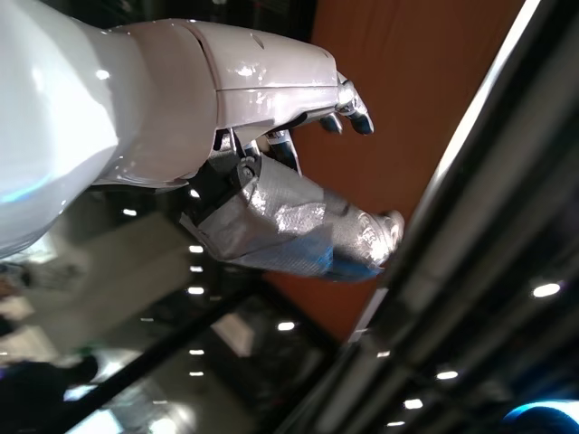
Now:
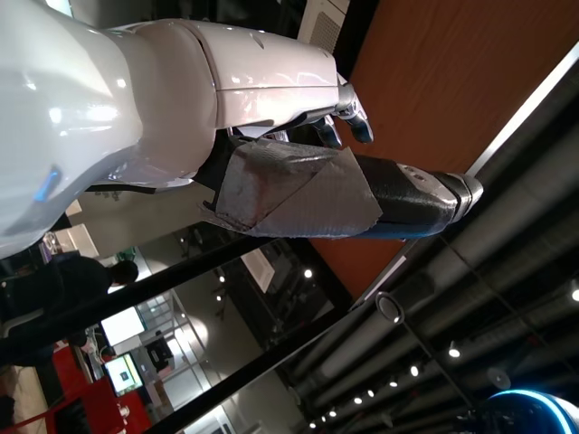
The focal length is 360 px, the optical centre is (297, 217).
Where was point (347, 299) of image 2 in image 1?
[333, 344]
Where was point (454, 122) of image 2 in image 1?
[399, 151]
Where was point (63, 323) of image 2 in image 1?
out of view
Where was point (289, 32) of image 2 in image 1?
hidden
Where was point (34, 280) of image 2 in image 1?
out of view
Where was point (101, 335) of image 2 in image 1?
out of view
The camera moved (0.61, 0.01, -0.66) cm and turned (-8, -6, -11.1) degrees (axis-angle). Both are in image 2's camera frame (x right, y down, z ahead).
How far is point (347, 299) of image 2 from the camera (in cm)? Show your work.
Same point in image 1: (333, 344)
Lens distortion: small
Corrected for the turn = (333, 344) rotated by (8, 6, 11.1) degrees = (349, 299)
Disparity in x = 349 − 347 = 2 px, too small to triangulate
Depth by eye ≈ 86.7 cm
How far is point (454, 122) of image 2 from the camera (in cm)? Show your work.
Same point in image 1: (399, 151)
Lens distortion: small
Corrected for the turn = (399, 151) rotated by (8, 6, 11.1) degrees = (462, 121)
Disparity in x = 462 − 454 = 8 px, too small to triangulate
Depth by eye ≈ 48.4 cm
